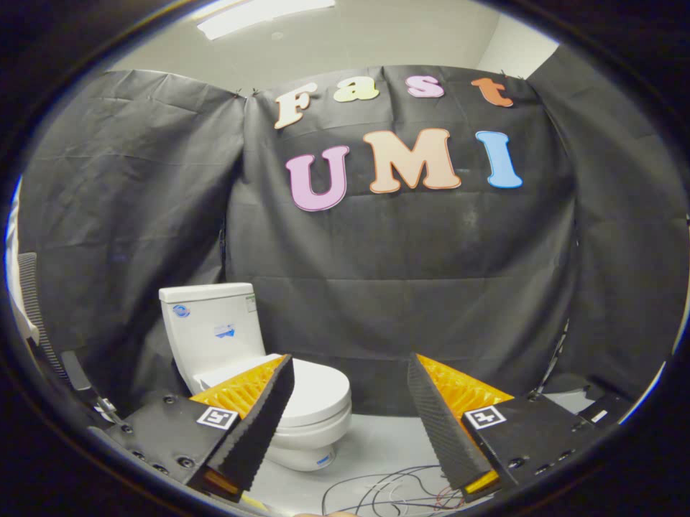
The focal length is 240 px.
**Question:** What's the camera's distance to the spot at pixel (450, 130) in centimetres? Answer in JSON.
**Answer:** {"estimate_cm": 77.9}

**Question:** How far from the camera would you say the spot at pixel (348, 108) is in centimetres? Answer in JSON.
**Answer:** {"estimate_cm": 88.8}

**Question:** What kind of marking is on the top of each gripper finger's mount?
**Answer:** Each one has a square black-and-white tag marker.

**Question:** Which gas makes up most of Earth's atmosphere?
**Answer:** Nitrogen

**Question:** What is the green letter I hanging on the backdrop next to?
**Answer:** The letter I is blue rather than green, and it hangs next to the letter M.

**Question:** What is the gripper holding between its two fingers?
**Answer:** The gripper isn't holding anything.

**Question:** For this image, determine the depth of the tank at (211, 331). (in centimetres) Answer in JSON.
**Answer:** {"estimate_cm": 65.9}

